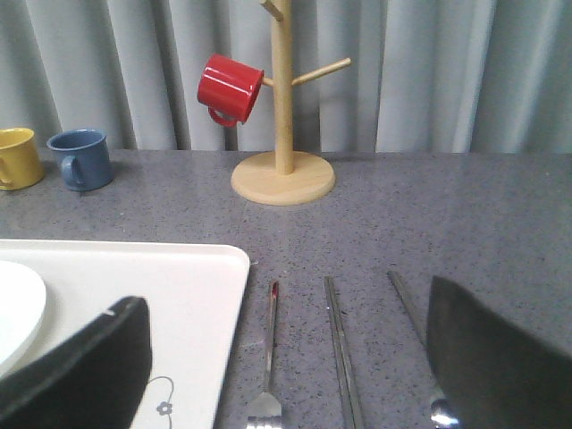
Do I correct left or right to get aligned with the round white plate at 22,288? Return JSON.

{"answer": "left"}

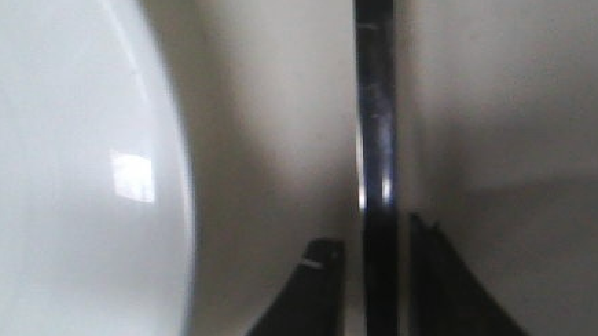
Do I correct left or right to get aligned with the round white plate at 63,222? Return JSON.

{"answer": "left"}

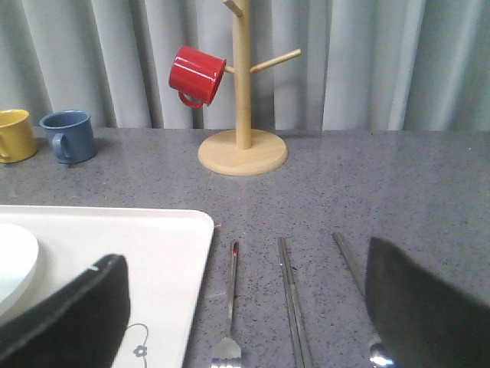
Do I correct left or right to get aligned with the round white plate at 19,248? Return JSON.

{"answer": "left"}

